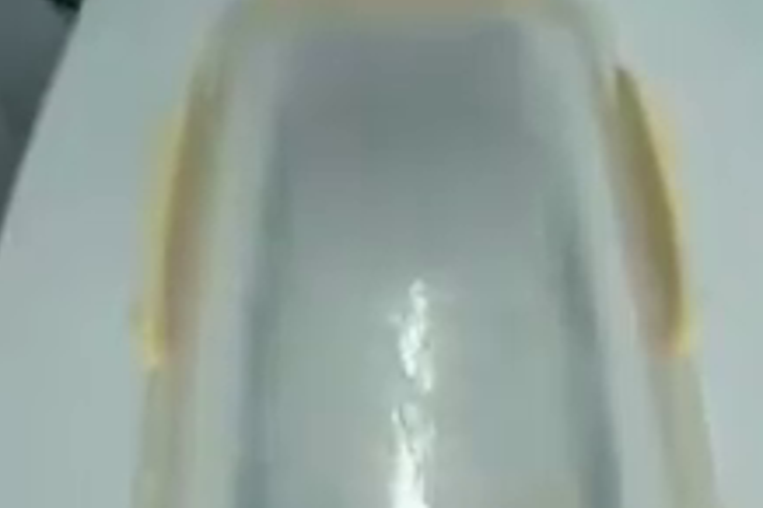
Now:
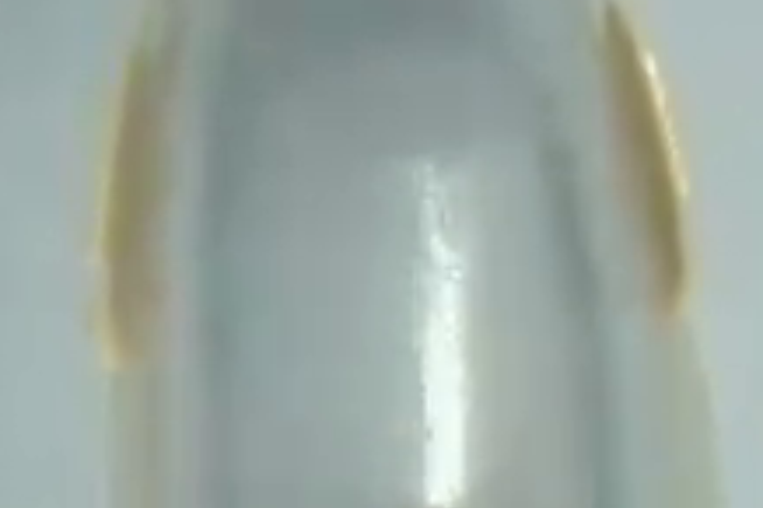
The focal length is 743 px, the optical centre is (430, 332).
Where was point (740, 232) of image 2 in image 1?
out of view
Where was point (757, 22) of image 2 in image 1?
out of view
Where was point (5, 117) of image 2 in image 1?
out of view
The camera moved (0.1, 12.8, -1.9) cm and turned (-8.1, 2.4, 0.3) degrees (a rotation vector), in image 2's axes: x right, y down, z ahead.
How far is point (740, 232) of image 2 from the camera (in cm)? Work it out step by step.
Match in image 1: out of view, so can't triangulate
Depth ≈ 21.8 cm
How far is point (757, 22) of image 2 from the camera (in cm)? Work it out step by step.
Match in image 1: out of view, so can't triangulate
Depth ≈ 24.4 cm
